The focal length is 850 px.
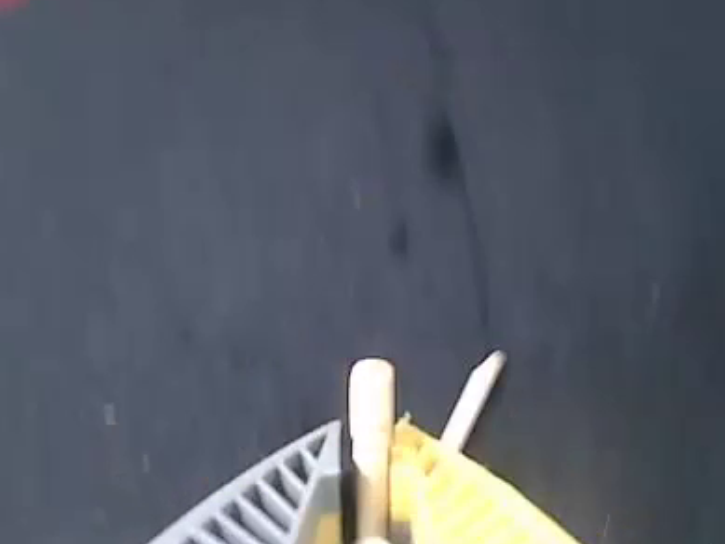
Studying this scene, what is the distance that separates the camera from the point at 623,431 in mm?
268

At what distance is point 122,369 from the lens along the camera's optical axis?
0.35 m

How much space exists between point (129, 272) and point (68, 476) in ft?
0.28

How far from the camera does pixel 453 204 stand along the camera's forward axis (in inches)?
12.32

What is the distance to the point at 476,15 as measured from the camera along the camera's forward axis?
0.33 m

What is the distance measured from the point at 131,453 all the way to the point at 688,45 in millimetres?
258

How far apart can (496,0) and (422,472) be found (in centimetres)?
24.8

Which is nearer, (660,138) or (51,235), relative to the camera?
(660,138)

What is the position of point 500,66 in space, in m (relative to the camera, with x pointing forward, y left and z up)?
(0.321, -0.052, 0.077)

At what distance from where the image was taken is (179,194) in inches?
14.31

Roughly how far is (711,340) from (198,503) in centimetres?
19.4

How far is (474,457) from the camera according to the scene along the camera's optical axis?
0.931 feet

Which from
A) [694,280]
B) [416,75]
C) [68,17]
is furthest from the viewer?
[68,17]

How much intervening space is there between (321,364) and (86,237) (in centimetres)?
13.1

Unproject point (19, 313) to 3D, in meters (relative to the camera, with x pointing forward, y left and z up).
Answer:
(0.381, 0.151, -0.019)

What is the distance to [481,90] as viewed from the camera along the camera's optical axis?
1.054ft

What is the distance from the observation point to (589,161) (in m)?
0.30

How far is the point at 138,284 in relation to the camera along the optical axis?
1.181ft

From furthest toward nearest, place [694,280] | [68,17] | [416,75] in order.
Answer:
[68,17], [416,75], [694,280]

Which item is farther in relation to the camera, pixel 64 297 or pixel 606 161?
pixel 64 297

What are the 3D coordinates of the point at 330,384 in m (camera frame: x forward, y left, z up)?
(0.313, 0.012, -0.042)

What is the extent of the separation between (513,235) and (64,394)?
7.83 inches
